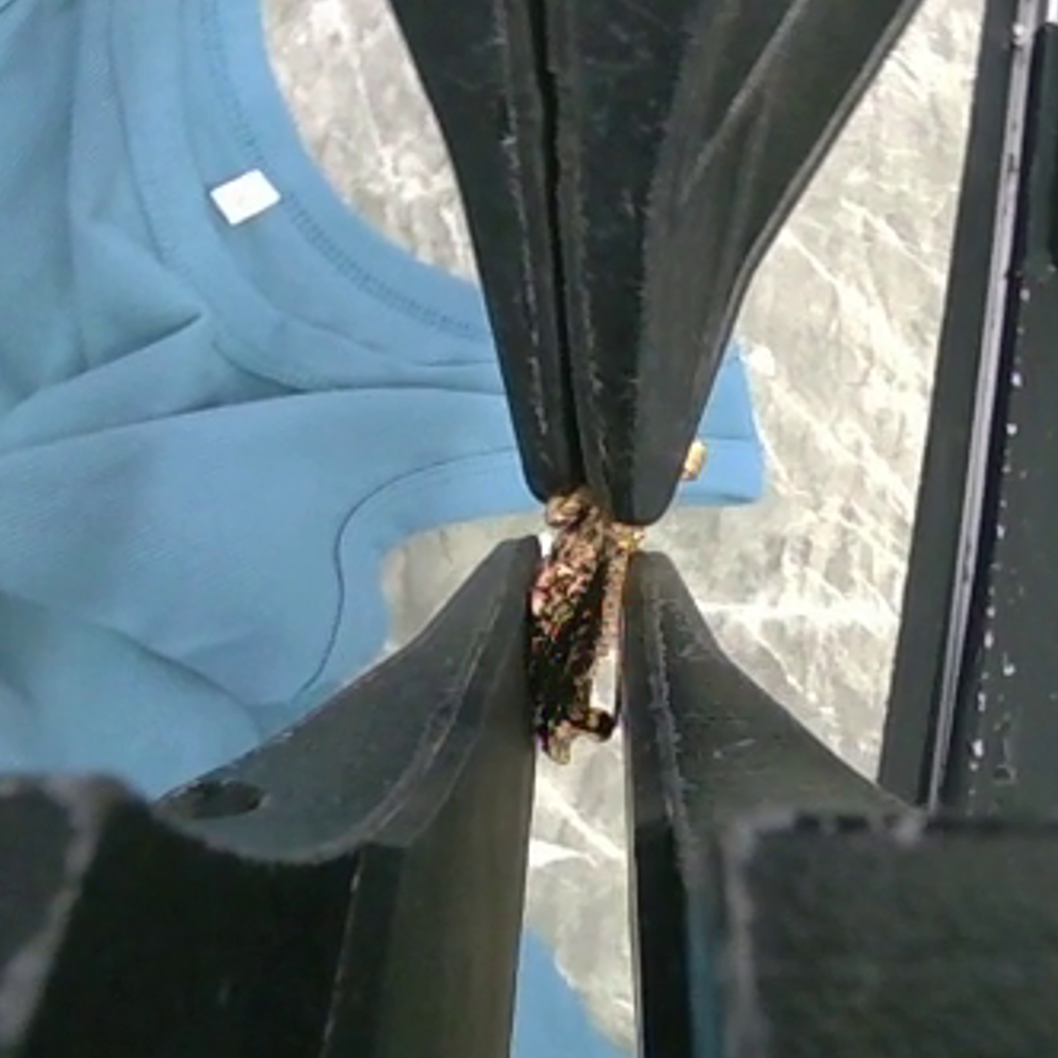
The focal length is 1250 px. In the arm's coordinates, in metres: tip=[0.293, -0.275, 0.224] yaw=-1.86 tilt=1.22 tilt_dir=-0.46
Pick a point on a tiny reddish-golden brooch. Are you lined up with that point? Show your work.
Tiny reddish-golden brooch: at (572, 629)
Where the gripper would land if lowered straight down: (276, 703)
Offset right in the image ~ -0.008 m, after correcting for the viewing angle (in raw pixels, the point is right of the landing spot)
Offset up in the image ~ -0.009 m, after correcting for the viewing angle (in raw pixels, the point is above the landing spot)
Image right, in the arm's axes = (cos(yaw), sin(yaw)) = (cos(-1.86), sin(-1.86)) = (-0.285, -0.958)
Image up, in the arm's axes = (-sin(yaw), cos(yaw)) = (0.958, -0.285)
Move = offset right * image right + offset up * image up = -0.008 * (-0.285, -0.958) + (-0.009) * (0.958, -0.285) = (-0.006, 0.010) m
New position = tip + move = (0.293, -0.275) + (-0.006, 0.010) = (0.287, -0.265) m
Distance to move = sqrt((-0.006)**2 + 0.010**2) = 0.012 m
Lined up (within 0.02 m)? 0.012 < 0.02, so yes
